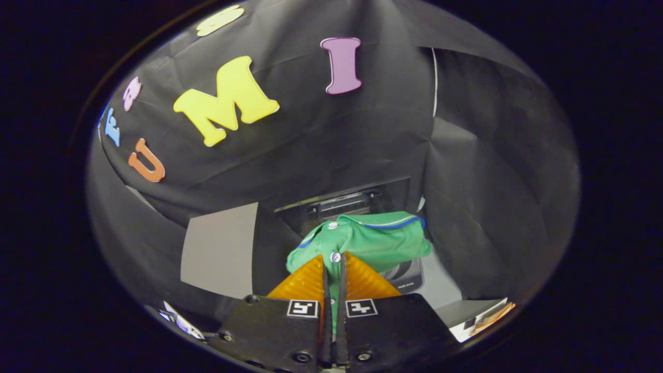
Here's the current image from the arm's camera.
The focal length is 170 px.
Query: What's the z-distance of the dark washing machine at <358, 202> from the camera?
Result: approx. 17.1 inches
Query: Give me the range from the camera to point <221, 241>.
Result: approx. 14.4 inches
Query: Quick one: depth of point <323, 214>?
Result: approx. 17.6 inches
